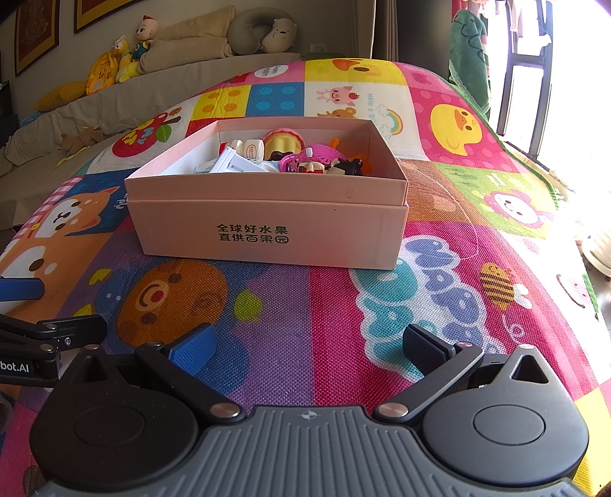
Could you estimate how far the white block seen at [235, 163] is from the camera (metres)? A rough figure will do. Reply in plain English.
Measured from the camera, the white block seen at [235, 163] is 0.23 metres away.
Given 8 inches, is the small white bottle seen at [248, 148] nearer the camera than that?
nope
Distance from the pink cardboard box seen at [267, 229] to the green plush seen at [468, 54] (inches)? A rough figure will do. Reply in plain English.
distance from the green plush seen at [468, 54] to the pink cardboard box seen at [267, 229] is roughly 59 inches
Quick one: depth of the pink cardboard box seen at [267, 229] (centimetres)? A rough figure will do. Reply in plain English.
In this image, the depth of the pink cardboard box seen at [267, 229] is roughly 18 centimetres.
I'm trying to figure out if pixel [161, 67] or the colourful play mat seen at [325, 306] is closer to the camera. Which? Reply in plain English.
Between pixel [161, 67] and the colourful play mat seen at [325, 306], the one closer to the camera is the colourful play mat seen at [325, 306].
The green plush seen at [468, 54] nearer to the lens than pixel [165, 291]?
nope
